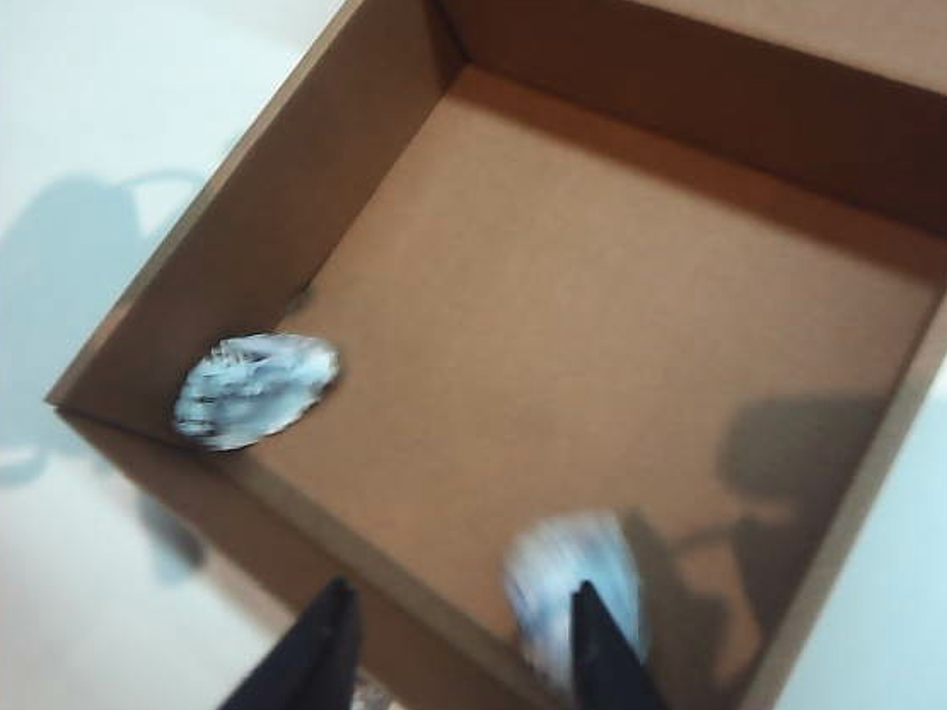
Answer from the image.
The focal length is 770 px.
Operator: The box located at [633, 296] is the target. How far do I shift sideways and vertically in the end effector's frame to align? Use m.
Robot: Right by 0.036 meters and down by 0.048 meters
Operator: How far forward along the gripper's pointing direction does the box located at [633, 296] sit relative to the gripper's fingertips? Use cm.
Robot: 15.9 centimeters
